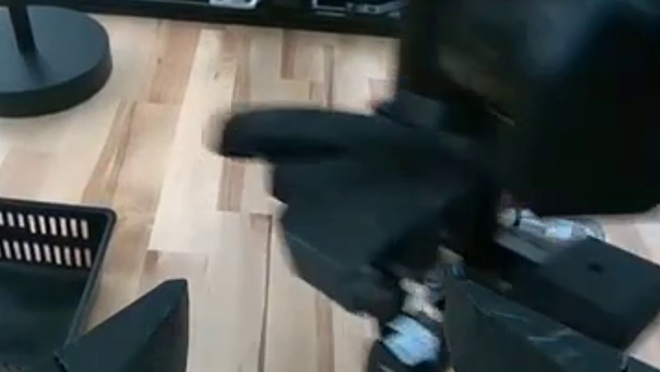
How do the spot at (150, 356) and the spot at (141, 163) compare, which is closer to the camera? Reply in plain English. Should be the spot at (150, 356).
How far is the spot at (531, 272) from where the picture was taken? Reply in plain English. Estimated at 9.2 inches.
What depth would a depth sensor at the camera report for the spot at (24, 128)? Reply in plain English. Looks like 19.4 inches.
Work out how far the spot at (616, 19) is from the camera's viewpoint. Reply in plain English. About 5.7 inches from the camera.
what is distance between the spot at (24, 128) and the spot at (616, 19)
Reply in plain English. Estimated: 18.8 inches.
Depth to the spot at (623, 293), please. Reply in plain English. Roughly 8.8 inches.
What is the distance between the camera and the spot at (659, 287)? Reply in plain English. It's about 9.2 inches away.
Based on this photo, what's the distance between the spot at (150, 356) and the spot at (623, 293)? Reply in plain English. Close to 7.7 inches.
